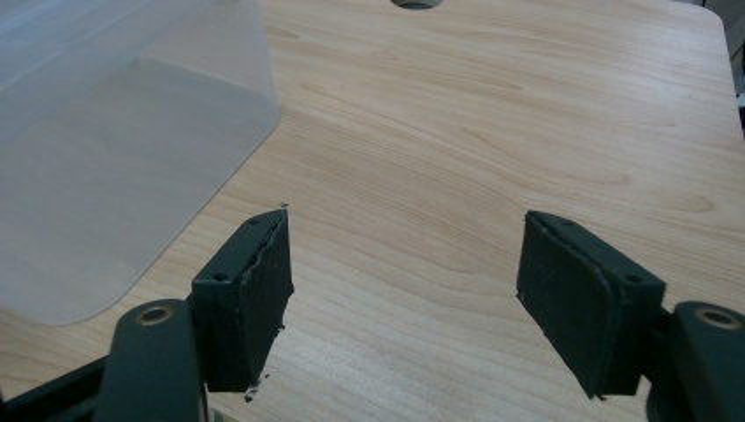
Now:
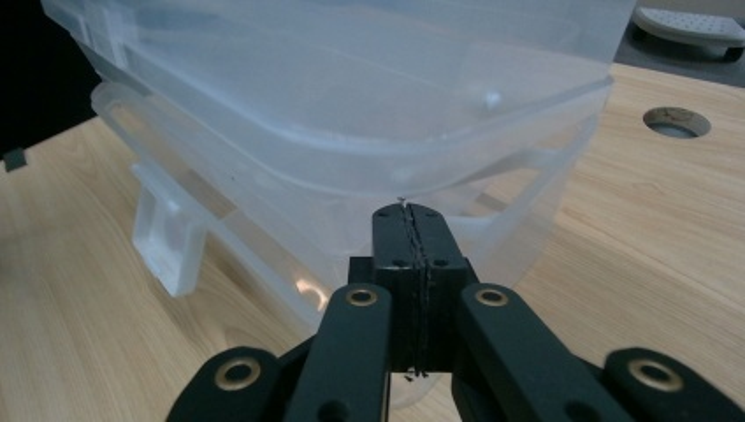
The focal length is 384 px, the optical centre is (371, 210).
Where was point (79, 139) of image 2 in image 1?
out of view
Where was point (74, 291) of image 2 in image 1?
out of view
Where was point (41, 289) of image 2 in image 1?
out of view
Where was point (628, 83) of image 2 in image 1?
out of view
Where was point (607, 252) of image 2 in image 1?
[338, 116]
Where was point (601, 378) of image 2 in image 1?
on the gripper
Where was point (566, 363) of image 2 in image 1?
on the gripper
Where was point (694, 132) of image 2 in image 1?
[430, 4]
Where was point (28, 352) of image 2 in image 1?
out of view
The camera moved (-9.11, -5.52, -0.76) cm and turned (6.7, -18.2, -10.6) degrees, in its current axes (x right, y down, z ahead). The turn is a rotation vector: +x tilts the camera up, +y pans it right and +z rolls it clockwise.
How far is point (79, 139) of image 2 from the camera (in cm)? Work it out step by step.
In image 1: out of view, so can't triangulate
Depth ~ 46.2 cm
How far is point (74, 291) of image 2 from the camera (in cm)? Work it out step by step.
In image 1: out of view, so can't triangulate
Depth ~ 29.0 cm
